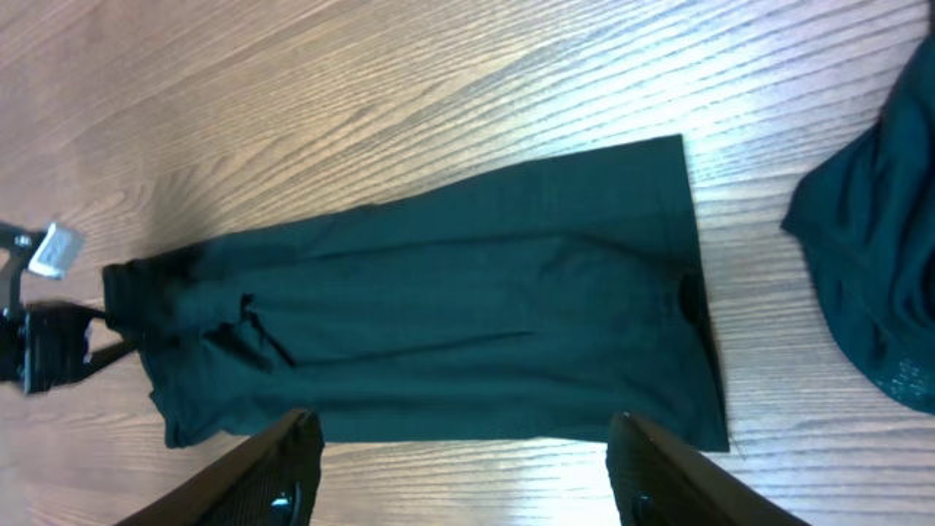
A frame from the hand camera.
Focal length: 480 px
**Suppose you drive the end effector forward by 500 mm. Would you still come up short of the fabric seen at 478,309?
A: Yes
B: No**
B: No

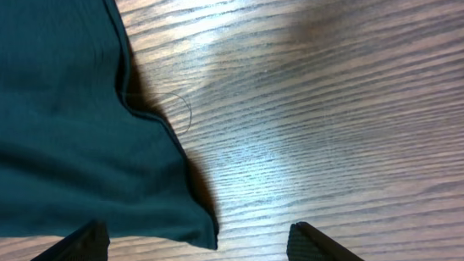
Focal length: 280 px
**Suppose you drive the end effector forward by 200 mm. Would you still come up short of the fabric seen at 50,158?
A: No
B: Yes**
A: No

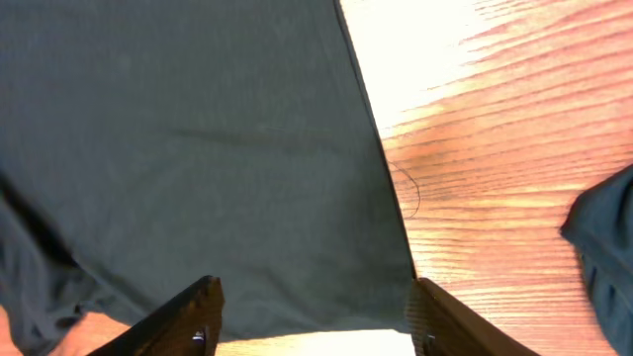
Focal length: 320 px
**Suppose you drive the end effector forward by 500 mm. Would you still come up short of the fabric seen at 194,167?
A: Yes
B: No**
B: No

